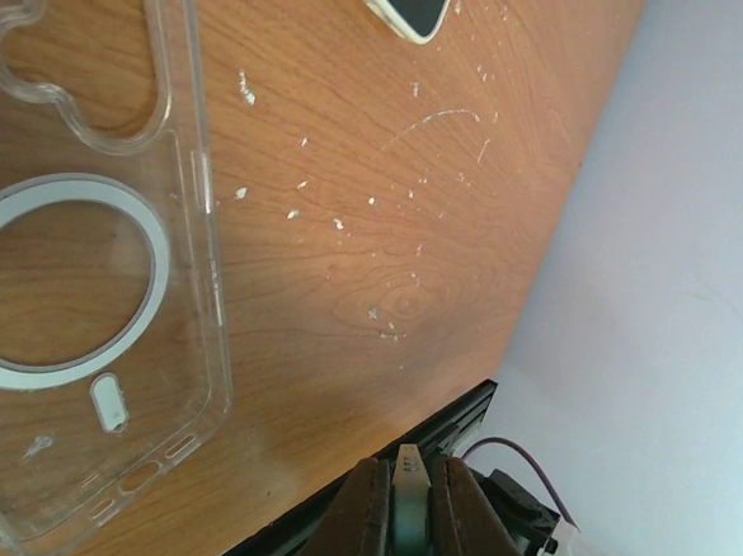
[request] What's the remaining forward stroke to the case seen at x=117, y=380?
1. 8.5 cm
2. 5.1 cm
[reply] 2
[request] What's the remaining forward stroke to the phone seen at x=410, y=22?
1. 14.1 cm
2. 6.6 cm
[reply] 1
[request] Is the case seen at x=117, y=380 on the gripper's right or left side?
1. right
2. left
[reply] 2
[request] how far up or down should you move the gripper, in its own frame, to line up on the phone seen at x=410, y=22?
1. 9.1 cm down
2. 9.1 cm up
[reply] 2
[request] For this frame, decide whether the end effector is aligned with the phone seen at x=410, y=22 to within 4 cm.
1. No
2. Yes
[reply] 1
